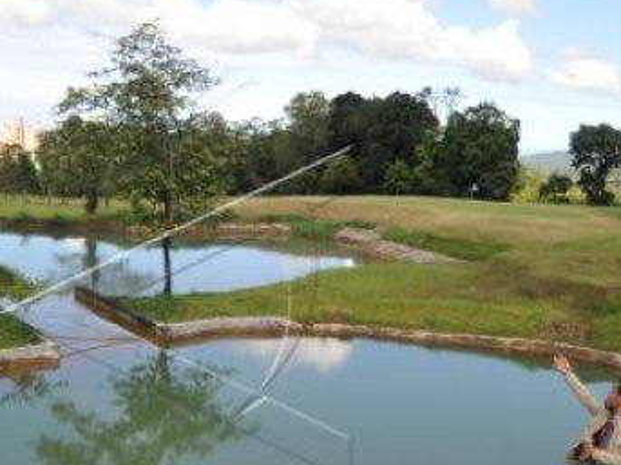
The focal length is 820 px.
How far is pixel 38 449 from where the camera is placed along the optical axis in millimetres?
16631

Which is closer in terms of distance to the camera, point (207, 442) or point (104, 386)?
point (207, 442)

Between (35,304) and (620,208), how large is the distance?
2175 inches

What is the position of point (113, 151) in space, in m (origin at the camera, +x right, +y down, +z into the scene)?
(-7.56, -3.13, 31.00)

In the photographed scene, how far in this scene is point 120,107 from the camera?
3117 cm

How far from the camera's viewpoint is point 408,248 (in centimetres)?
5434

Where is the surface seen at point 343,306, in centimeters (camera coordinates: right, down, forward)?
(112, 277, 3074)

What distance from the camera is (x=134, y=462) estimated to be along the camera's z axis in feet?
54.7

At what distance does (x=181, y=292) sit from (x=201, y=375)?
11671 millimetres

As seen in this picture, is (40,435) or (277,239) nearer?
(40,435)

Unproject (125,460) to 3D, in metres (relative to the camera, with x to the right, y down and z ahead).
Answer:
(-3.90, 4.84, 16.73)

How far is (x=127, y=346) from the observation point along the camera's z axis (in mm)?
26118

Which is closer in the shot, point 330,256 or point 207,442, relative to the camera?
point 207,442

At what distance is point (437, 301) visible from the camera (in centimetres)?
3110

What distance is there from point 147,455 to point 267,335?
1146 cm

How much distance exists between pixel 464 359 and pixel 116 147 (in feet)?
48.5

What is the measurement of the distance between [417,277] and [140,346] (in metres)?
13.6

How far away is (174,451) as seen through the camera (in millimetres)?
17357

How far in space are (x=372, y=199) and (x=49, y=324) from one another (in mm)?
47558

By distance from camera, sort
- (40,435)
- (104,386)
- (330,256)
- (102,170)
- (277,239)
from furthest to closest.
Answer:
(277,239), (330,256), (102,170), (104,386), (40,435)

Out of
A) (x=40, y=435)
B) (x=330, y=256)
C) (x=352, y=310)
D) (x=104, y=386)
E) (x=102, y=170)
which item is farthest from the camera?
(x=330, y=256)

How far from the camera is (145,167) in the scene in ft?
103

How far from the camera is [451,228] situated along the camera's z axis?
57.5 metres
